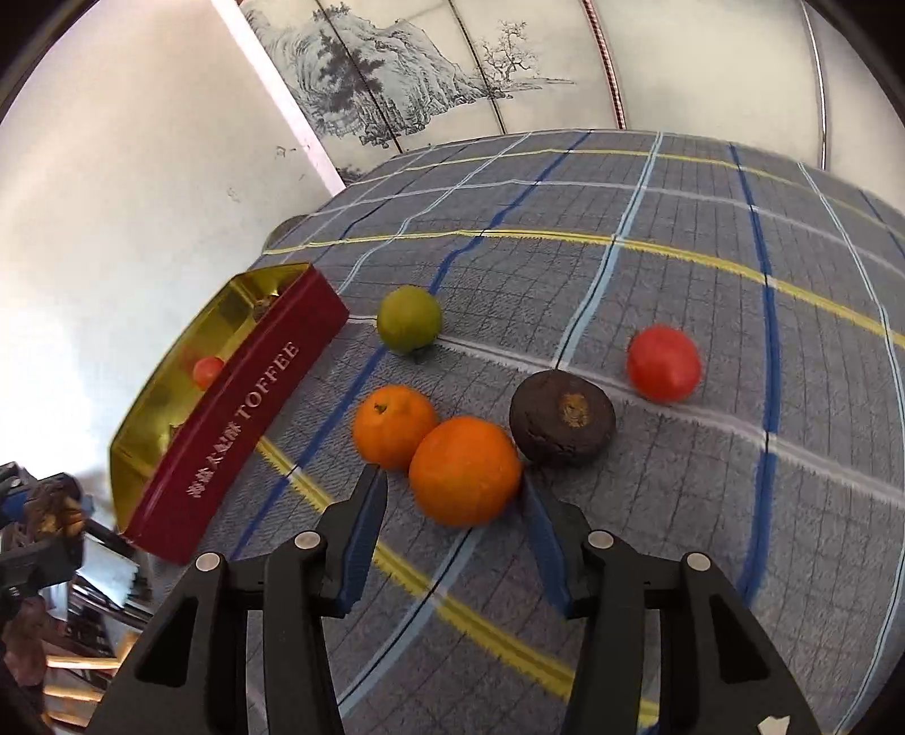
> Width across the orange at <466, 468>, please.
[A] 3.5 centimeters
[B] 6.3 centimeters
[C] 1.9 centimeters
A
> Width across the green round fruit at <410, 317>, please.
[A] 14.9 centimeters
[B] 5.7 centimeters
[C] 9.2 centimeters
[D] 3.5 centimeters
D
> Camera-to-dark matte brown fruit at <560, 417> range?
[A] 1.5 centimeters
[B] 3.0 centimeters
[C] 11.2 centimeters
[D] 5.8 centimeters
C
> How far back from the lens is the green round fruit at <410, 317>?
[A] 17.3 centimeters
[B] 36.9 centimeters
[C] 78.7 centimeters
A
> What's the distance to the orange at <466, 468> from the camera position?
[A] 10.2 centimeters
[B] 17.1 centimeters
A
